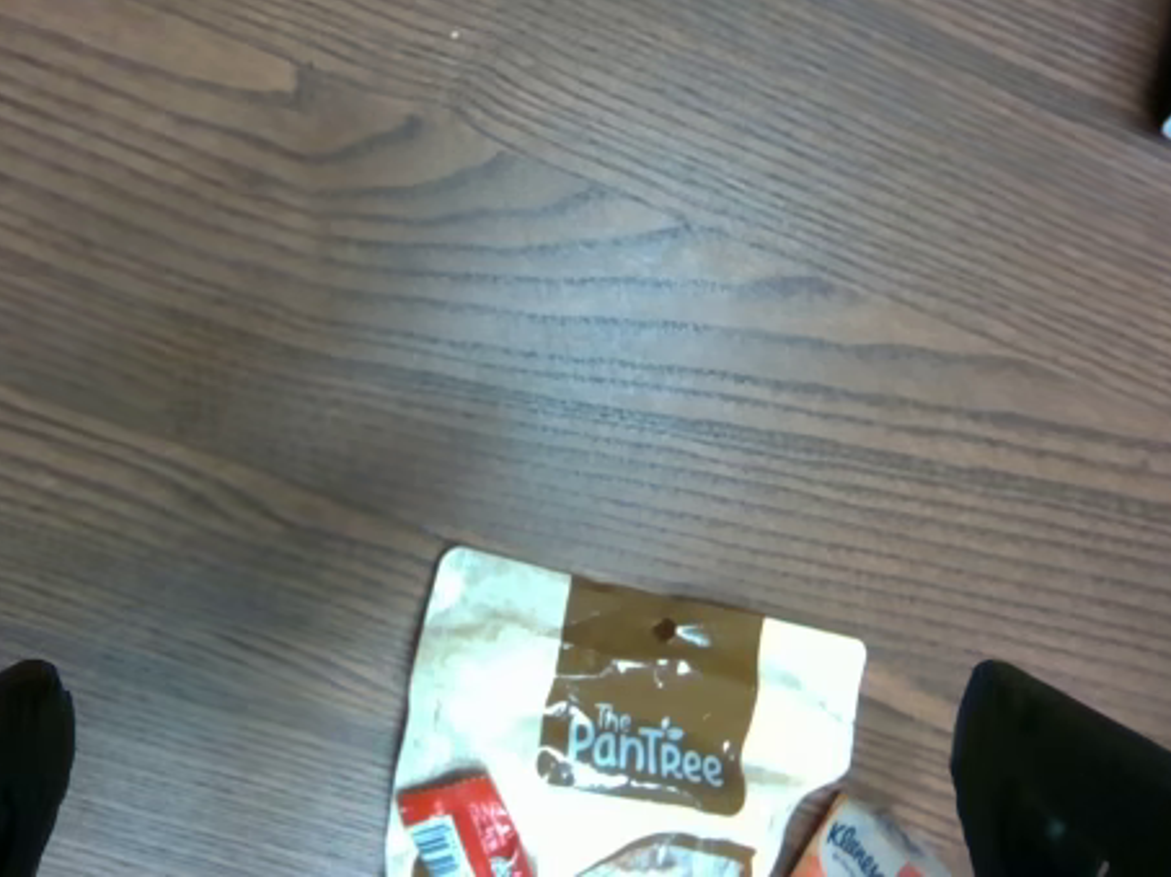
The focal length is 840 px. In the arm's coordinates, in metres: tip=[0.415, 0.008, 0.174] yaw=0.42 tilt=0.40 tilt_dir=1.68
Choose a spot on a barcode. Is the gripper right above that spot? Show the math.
Barcode: pixel (435, 839)
Spot straight below the gripper: (426, 475)
Gap right in the image ≈ 0.002 m
Gap up in the image ≈ -0.114 m
Image right, in the arm's axes = (cos(yaw), sin(yaw)) = (cos(0.42), sin(0.42)) = (0.913, 0.408)
Image up, in the arm's axes = (-sin(yaw), cos(yaw)) = (-0.408, 0.913)
Move = gap right × image right + gap up × image up = 0.002 × (0.913, 0.408) + (-0.114) × (-0.408, 0.913) = (0.048, -0.103) m
New position = tip + move = (0.415, 0.008) + (0.048, -0.103) = (0.463, -0.095) m
Distance to move = √(0.048² + (-0.103)²) = 0.114 m
Lined up (within 0.02 m)? 0.114 ≥ 0.02, so no
